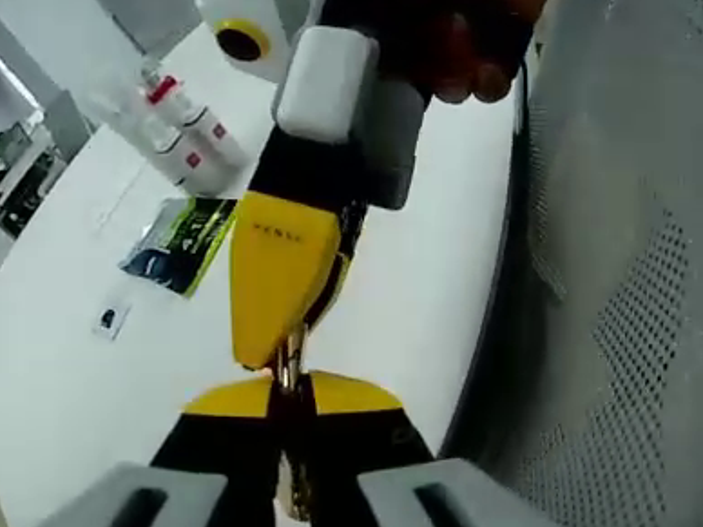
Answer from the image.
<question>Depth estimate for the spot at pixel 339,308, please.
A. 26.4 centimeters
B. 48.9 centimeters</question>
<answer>A.</answer>
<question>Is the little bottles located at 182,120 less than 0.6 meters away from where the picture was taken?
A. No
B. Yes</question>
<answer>B.</answer>
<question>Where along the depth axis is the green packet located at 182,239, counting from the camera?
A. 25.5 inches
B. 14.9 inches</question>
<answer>B.</answer>
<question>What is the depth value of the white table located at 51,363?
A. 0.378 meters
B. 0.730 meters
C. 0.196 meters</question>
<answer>A.</answer>
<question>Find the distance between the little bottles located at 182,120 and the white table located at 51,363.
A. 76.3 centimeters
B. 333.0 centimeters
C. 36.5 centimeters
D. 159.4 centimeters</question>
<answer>C.</answer>
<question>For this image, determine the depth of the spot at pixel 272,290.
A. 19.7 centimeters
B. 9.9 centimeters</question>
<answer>B.</answer>
